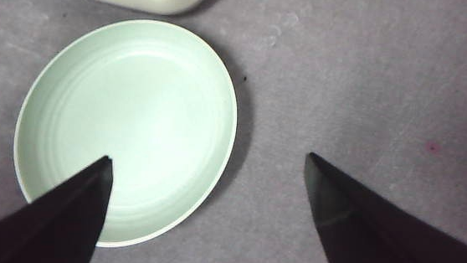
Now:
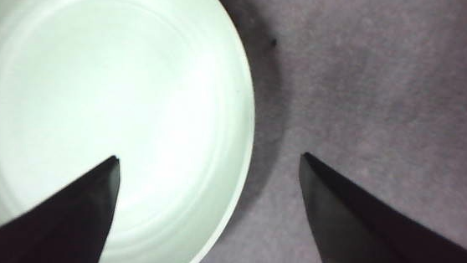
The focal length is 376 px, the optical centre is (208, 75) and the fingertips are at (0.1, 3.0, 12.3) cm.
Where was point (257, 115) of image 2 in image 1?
[238, 117]
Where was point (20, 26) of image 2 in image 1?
[82, 75]
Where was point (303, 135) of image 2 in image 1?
[265, 129]
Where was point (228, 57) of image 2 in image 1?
[219, 83]
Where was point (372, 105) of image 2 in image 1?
[303, 109]
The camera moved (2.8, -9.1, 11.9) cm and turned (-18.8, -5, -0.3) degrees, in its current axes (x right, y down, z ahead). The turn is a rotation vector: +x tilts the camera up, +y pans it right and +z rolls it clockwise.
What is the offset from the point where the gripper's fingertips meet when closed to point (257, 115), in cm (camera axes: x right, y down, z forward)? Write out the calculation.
Same point in image 1: (238, 117)
Lens distortion: small
With the camera's turn undone = (238, 117) rotated by (18.8, 5, 0.3) degrees = (273, -8)
Shift in y = -8 - 115 = -123 px
Pixels from centre = -8 - 75 = -83 px
Depth = (focal length × move down - pixels from centre × move ahead) / shift = (376 × (-9.1) - (-83) × 11.9) / (-123) = (-3421.6 - (-987.7)) / (-123) = -2433.9 / (-123) = 19.8 cm
Right of the camera = (x - centre x) × depth / focal length = (257 - 208) × 19.8 / 376 = 2.6 cm
Down from the camera = (y - centre y) × depth / focal length = (115 - 75) × 19.8 / 376 = 2.1 cm
From the fingertips = (right, down, depth) - fingertips = (2.6, 2.1, 19.8) - (0.1, 3.0, 12.3) = (2.5, -0.9, 7.5) cm
Between the fingers? no
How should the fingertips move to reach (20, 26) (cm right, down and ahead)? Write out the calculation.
Same point in image 1: (82, 75)
Lens distortion: small
With the camera's turn undone = (82, 75) rotated by (18.8, 5, 0.3) degrees = (112, -52)
Shift in x = 112 - 20 = 92 px
Pixels from centre = 112 - 208 = -96 px
Depth = (focal length × move right - pixels from centre × move ahead) / shift = (376 × 2.8 - (-96) × 11.9) / 92 = (1052.8 - (-1142.4)) / 92 = 2195.2 / 92 = 23.9 cm
Right of the camera = (x - centre x) × depth / focal length = (20 - 208) × 23.9 / 376 = -11.9 cm
Down from the camera = (y - centre y) × depth / focal length = (26 - 75) × 23.9 / 376 = -3.1 cm
From the fingertips = (right, down, depth) - fingertips = (-11.9, -3.1, 23.9) - (0.1, 3.0, 12.3) = (-12.0, -6.1, 11.6) cm
Between the fingers? no
